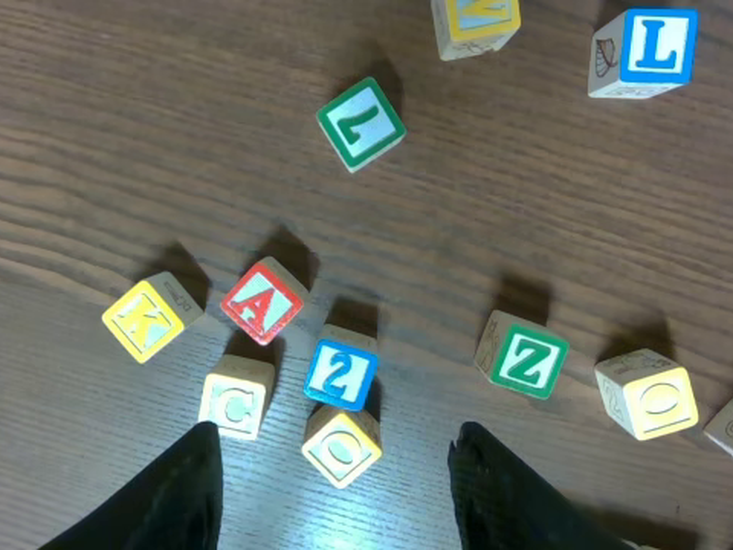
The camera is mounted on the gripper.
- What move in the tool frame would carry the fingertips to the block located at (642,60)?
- right: 5.2 inches; up: 2.5 inches; forward: 6.2 inches
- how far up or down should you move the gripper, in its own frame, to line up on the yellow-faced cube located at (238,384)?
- down: 3.1 inches
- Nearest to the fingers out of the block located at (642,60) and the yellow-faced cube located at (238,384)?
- the yellow-faced cube
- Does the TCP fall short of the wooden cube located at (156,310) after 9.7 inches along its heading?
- nope
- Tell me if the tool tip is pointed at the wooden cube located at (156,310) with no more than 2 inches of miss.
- nope
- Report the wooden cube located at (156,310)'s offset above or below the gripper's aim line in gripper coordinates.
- down: 1.8 inches
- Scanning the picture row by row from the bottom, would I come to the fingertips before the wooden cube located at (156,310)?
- yep
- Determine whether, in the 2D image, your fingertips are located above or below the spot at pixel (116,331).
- below
